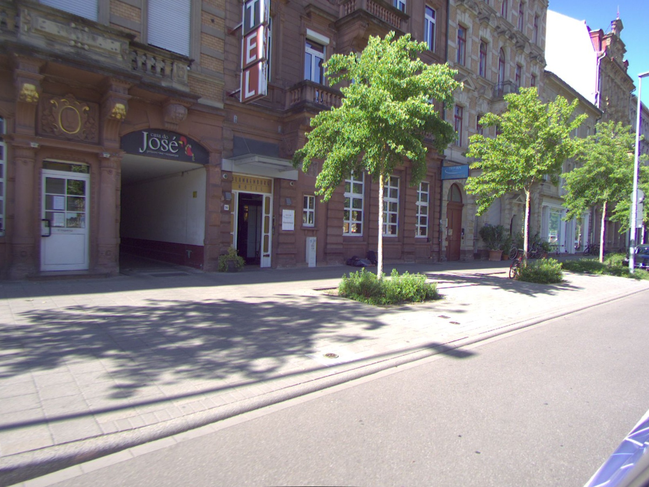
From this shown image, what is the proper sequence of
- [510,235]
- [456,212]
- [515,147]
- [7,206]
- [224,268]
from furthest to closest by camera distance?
[510,235] > [456,212] > [515,147] > [224,268] > [7,206]

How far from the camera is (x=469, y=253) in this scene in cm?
2159

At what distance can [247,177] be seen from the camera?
42.1 feet

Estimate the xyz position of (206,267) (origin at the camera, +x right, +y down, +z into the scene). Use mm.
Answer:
(-3459, 685, 11718)

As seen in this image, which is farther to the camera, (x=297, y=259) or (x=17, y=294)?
(x=297, y=259)

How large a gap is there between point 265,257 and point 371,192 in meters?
5.34

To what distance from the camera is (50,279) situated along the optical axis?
8721mm

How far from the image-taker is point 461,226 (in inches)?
851

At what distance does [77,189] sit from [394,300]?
9.22m

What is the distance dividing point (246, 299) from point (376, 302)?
2.76 m

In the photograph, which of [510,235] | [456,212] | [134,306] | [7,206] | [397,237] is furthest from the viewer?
[510,235]

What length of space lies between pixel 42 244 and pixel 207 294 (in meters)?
4.44

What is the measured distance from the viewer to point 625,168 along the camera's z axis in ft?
65.5

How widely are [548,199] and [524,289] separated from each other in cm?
2036

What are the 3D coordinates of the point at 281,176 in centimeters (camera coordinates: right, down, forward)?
(-142, -212, 1319)

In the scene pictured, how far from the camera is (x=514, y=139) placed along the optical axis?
14715 millimetres

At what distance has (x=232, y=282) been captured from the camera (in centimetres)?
966

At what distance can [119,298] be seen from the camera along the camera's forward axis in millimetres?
7225

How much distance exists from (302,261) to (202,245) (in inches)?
140

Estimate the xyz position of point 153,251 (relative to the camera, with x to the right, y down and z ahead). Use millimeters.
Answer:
(-6577, 281, 15305)

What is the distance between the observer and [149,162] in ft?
38.3

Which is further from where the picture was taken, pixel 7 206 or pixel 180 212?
pixel 180 212

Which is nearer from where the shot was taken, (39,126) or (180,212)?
(39,126)
